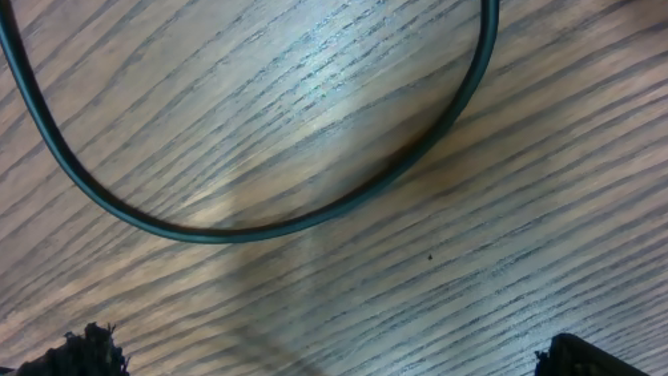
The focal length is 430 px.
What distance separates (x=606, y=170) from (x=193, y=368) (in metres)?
0.164

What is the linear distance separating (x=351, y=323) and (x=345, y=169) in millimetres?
57

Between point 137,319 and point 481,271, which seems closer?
point 481,271

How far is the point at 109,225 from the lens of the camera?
0.523 feet

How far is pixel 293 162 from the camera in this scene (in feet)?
0.477

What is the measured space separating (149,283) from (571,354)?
0.141m

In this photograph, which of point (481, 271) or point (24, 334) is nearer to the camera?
point (481, 271)

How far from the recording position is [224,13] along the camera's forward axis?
0.137 metres

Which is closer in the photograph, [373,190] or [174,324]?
[373,190]

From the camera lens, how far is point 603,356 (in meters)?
0.078

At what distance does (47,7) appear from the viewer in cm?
14.4

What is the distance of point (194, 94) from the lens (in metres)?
0.144

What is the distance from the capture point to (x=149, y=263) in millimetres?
161

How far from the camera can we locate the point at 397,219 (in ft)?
0.477

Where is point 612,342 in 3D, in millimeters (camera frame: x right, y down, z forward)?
(96, 53, 146)

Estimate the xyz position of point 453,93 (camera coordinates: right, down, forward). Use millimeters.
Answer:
(37, -29, 134)

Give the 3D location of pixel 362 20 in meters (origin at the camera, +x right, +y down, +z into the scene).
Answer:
(0.009, -0.051, 0.133)

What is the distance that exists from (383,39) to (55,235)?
14.0 cm

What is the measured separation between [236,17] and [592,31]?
0.108 meters

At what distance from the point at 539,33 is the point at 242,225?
113 mm

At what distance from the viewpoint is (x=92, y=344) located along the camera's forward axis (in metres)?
0.083
